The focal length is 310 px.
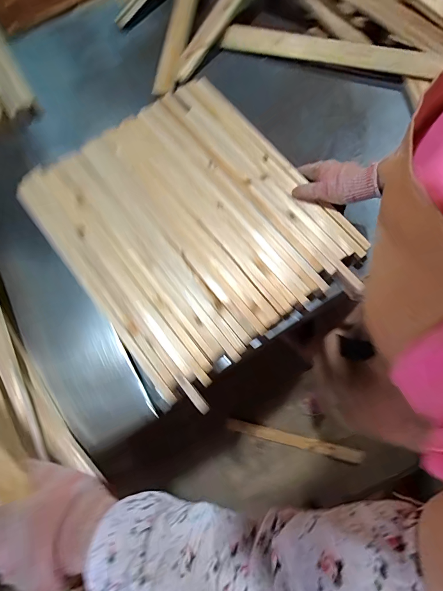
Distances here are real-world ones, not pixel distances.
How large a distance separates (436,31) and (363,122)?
0.21m

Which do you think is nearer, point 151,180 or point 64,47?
point 151,180

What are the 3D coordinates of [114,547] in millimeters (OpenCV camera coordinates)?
(-93, 218, 269)

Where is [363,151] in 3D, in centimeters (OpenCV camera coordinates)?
(28.6, -28.9, 62.4)

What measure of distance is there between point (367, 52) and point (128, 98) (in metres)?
0.62

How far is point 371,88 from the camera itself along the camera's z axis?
64.9cm

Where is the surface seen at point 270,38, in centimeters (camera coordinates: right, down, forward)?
(10.3, -54.7, 66.1)

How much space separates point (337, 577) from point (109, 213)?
55.7cm

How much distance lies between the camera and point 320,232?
0.55 meters

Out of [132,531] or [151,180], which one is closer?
[132,531]

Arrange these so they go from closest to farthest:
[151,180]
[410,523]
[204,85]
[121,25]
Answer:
[410,523] < [151,180] < [204,85] < [121,25]

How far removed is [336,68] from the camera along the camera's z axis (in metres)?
0.67

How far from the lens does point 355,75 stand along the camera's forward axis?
66.0 cm

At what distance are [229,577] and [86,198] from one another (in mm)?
572

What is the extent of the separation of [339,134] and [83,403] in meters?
0.71

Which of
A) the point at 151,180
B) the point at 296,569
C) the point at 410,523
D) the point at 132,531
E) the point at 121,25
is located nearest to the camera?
the point at 410,523

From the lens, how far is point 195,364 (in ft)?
1.60

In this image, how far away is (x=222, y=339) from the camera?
1.646 feet

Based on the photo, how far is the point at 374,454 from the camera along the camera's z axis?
1.07 m

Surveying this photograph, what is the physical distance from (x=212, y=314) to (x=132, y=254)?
0.561 feet

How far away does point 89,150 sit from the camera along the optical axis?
0.59m

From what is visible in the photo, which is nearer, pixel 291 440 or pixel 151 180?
pixel 151 180

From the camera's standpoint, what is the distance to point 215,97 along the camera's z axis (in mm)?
635
